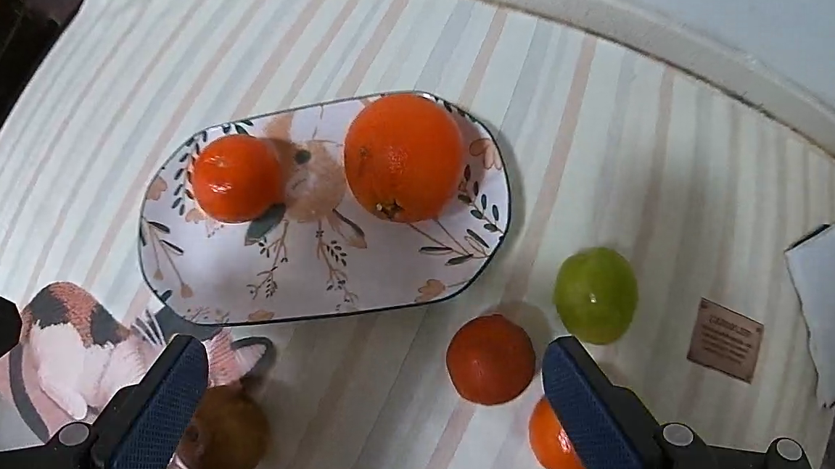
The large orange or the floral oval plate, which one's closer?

the large orange

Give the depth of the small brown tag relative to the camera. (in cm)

25.8 cm

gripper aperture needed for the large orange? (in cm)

7.5 cm

